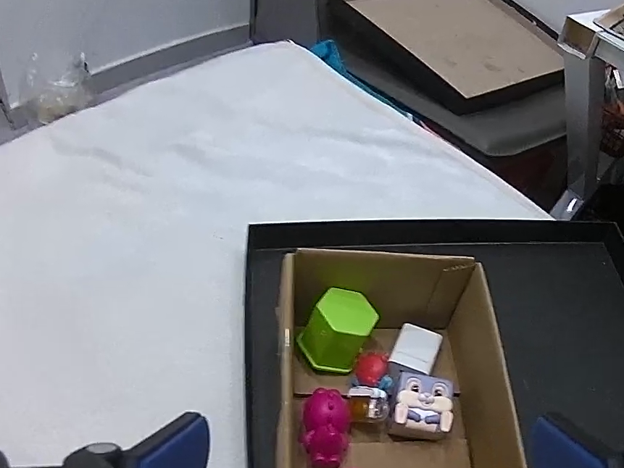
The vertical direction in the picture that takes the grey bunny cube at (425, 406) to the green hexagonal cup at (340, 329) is up.
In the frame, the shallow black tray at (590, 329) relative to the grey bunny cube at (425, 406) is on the right.
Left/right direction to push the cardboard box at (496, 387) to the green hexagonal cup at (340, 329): left.
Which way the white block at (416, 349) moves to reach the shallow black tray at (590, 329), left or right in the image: right.
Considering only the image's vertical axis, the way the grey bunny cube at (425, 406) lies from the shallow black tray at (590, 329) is down.
